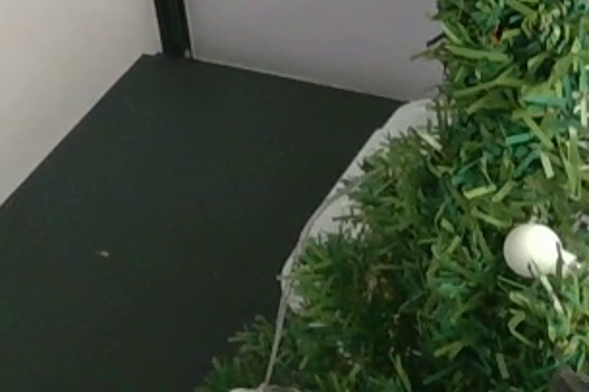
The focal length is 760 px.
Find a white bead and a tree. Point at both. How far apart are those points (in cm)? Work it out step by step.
White bead: pixel (533, 250), depth ~ 20.9 cm
Tree: pixel (460, 284), depth ~ 22.1 cm
Offset in the image plane ~ 2.0 cm
Depth offset = 22.1 - 20.9 = 1.2 cm
Straight-line distance = sqrt(offset in the image plane**2 + depth offset**2) = sqrt(2.0**2 + 1.2**2) = 2.3 cm
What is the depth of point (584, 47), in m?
0.188
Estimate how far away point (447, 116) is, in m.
0.221
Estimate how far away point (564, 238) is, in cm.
21.7
